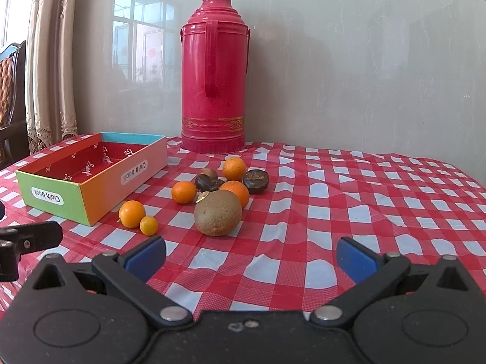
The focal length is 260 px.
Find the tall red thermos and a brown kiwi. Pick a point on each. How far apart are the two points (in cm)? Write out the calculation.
Tall red thermos: pixel (216, 72), depth ≈ 47.5 cm
Brown kiwi: pixel (217, 212), depth ≈ 27.1 cm
Difference in the image plane ≈ 24.2 cm
Depth difference = 47.5 - 27.1 = 20.4 cm
Straight-line distance = √(difference in the image plane² + depth difference²) = √(24.2² + 20.4²) = 31.7 cm
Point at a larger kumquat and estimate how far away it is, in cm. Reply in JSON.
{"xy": [131, 213], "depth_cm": 27.7}
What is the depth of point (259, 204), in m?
0.358
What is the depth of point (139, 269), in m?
0.098
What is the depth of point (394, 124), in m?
0.598
